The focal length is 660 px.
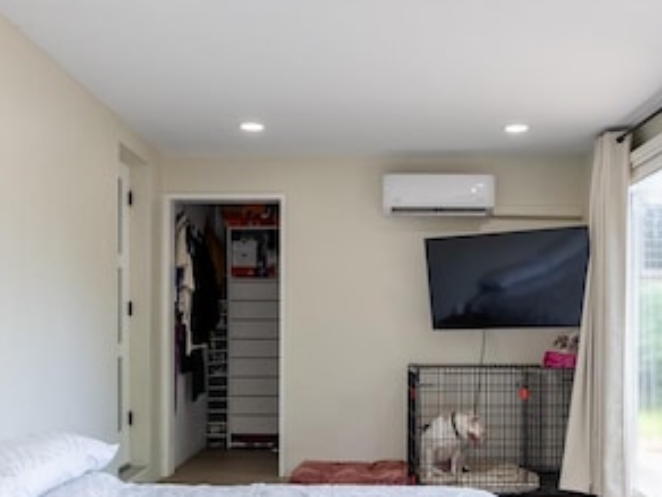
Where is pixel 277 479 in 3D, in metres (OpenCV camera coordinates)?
(-0.38, 1.68, 4.55)

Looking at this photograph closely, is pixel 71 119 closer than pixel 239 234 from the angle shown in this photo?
Yes

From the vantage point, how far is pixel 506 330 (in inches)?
182

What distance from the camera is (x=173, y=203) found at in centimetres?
486

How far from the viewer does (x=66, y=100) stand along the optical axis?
333 cm

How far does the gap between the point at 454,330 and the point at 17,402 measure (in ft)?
9.46

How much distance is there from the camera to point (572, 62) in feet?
10.1

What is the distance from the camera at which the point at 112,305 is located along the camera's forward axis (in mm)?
3812

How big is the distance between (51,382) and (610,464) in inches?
125

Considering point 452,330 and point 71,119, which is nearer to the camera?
point 71,119

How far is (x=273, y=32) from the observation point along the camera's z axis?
2.86 metres

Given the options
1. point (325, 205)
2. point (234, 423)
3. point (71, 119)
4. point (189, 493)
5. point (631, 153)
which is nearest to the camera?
point (189, 493)

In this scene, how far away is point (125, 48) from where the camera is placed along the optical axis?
306cm

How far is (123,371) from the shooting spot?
4.07m

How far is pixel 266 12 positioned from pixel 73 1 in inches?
27.5

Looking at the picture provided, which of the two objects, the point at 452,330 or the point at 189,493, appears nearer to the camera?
the point at 189,493

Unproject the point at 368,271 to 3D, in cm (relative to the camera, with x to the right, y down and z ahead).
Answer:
(28, 19, 472)

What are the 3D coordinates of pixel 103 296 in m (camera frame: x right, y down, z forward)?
(-1.22, 0.29, 3.65)

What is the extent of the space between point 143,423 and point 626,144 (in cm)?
354

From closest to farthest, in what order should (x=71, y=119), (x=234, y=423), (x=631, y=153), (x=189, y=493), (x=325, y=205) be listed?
(x=189, y=493) < (x=71, y=119) < (x=631, y=153) < (x=325, y=205) < (x=234, y=423)

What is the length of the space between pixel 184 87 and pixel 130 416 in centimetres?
208

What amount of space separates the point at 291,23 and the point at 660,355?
268cm

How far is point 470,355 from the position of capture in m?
4.62
